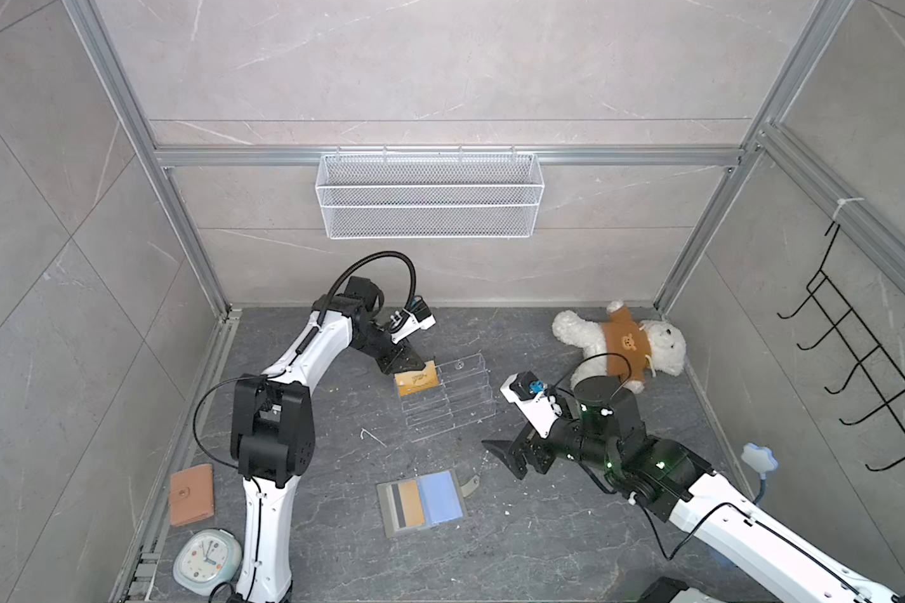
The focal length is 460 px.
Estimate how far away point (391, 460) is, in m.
0.951
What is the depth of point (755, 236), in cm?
95.1
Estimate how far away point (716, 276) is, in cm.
106.2
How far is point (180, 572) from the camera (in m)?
0.783
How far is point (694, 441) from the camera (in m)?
0.985
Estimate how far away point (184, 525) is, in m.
0.870
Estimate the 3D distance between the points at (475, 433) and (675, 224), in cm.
68.4
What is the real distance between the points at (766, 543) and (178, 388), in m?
1.088
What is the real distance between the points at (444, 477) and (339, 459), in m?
0.220
